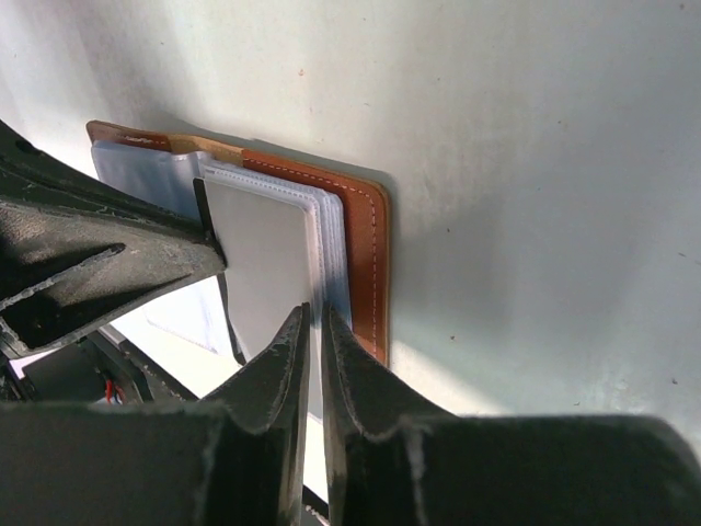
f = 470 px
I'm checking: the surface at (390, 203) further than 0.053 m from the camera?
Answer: Yes.
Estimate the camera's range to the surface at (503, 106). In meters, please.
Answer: Around 0.094 m.
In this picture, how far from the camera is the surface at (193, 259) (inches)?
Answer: Its depth is about 6.7 in.
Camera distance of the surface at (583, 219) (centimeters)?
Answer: 9.3 cm, roughly.
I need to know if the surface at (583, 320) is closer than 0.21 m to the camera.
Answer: Yes.
